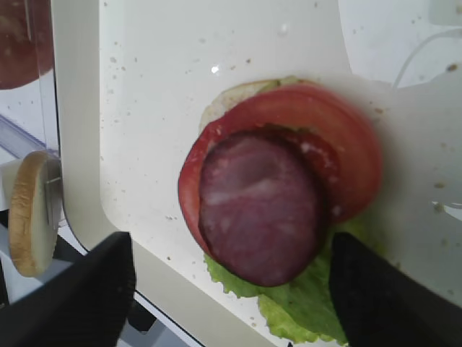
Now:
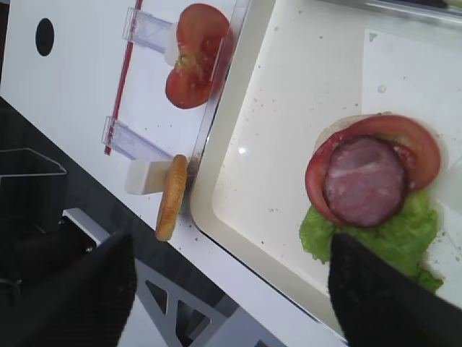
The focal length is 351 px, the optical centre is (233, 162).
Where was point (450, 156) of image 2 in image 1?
[402, 147]
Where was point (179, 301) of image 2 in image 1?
hidden
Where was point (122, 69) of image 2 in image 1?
out of view
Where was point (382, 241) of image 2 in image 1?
[300, 292]
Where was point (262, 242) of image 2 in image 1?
[168, 258]
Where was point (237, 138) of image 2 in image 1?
[106, 119]
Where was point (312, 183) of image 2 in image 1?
[190, 207]
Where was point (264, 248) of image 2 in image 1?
[172, 265]
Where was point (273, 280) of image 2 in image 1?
[181, 315]
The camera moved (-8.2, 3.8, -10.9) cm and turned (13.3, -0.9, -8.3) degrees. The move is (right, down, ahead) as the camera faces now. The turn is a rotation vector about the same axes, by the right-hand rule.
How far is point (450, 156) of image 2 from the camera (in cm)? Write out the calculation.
Match in image 1: (402, 147)
Lens distortion: small
Corrected for the turn = (402, 147) rotated by (-13.3, 0.9, 8.3) degrees = (408, 255)
Shift in y = 255 - 156 = 99 px
Pixels from centre = 255 - 162 = 93 px
Depth = (focal length · move down - pixels from centre · move ahead) / shift = (351 · 3.8 - 93 · (-10.9)) / 99 = (1333.8 - (-1013.7)) / 99 = 2347.5 / 99 = 23.7 cm
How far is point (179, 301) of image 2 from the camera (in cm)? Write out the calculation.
Match in image 1: hidden, so can't triangulate
Depth ≈ 52.8 cm
